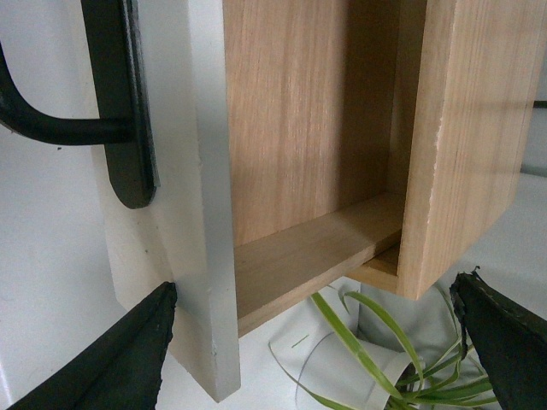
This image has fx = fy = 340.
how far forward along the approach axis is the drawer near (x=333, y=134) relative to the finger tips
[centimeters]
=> 14.4 centimetres
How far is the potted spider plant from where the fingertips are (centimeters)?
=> 41.6 centimetres
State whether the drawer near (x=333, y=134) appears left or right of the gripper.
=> Right
